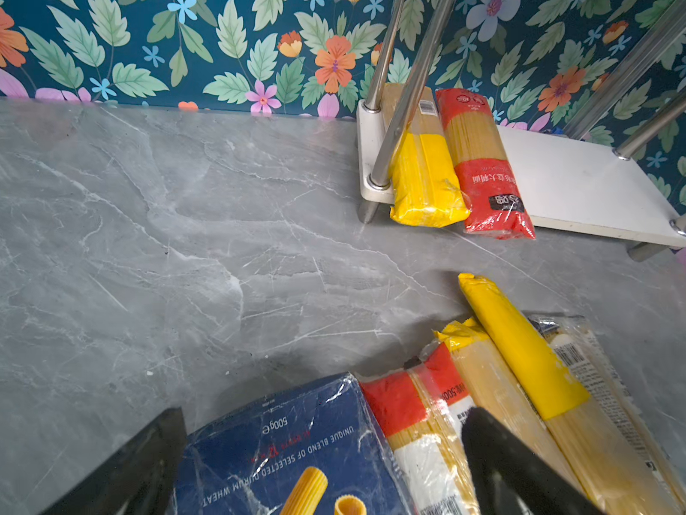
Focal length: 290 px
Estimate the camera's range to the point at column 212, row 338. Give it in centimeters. Approximately 28.9 cm.
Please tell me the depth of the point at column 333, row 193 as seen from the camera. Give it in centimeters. Approximately 43.5 cm.
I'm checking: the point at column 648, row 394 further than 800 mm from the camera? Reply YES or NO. NO.
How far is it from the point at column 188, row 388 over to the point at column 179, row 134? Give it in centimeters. Approximately 35.5 cm.
